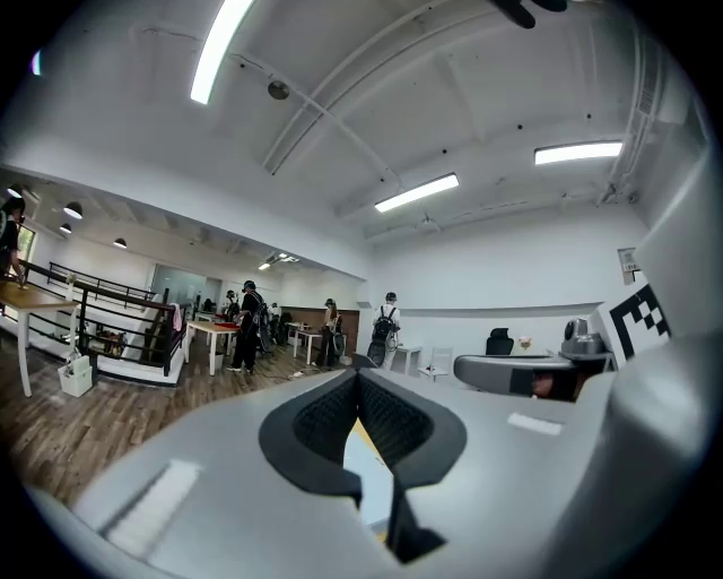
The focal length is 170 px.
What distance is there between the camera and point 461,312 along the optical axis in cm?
297.0

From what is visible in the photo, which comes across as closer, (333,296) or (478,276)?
(478,276)

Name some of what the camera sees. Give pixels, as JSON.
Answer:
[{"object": "folder", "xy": [365, 469]}]

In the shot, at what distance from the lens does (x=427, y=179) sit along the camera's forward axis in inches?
101.27

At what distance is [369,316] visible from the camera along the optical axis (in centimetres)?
428.5

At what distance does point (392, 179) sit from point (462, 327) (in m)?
3.014

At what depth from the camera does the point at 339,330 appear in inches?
168.25

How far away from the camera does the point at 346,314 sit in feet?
16.705

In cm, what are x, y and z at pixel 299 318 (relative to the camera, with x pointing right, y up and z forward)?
(-241.2, -129.4, 679.6)

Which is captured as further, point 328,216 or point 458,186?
point 328,216

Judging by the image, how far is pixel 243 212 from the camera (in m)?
2.272

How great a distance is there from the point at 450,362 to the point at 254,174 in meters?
4.636

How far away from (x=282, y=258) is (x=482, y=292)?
18.380 ft

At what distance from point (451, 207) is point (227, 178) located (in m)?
4.152

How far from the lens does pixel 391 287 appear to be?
4043 millimetres

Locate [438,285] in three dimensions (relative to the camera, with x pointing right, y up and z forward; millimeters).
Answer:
(1664, 33, 3324)

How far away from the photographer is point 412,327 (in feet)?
11.637

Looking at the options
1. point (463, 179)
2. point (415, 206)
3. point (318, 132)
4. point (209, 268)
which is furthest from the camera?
point (209, 268)
